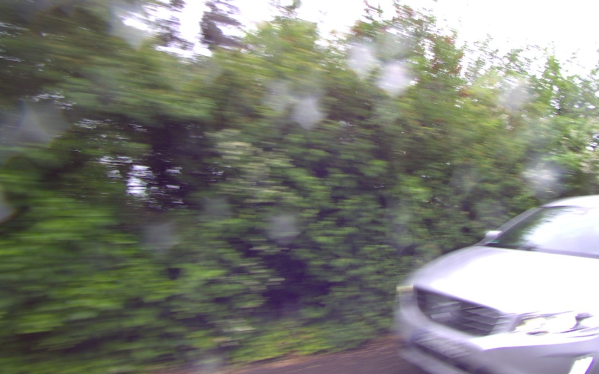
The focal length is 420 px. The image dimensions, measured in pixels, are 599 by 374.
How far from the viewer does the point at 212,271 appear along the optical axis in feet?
13.5

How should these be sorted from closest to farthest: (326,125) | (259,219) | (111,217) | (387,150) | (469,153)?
(111,217), (259,219), (326,125), (387,150), (469,153)

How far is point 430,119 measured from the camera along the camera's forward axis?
500cm

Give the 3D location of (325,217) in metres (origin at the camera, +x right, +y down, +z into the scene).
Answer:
(0.31, 0.35, 4.96)

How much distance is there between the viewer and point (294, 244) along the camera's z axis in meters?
4.47

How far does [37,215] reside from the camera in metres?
3.63

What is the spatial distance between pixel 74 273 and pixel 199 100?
76.5 inches

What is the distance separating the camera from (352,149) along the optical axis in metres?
4.73

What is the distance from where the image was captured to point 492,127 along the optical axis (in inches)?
238

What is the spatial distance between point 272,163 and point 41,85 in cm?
206

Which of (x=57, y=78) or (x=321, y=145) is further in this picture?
(x=321, y=145)

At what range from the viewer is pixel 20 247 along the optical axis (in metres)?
3.50

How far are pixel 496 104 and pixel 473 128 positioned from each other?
67.9 inches

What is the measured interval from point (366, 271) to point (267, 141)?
1.79 meters

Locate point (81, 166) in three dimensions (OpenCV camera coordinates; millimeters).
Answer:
(-1950, -173, 3942)

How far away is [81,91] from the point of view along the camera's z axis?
11.9 ft

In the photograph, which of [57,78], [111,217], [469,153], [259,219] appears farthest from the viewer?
[469,153]

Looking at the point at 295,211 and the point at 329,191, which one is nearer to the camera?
the point at 295,211

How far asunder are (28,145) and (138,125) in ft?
3.42

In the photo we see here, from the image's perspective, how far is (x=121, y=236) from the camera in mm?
3929

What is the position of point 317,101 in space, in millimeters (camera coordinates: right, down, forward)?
(225, -980, 5062)

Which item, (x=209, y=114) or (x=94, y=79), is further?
(x=209, y=114)

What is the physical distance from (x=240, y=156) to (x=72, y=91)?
1.52 meters
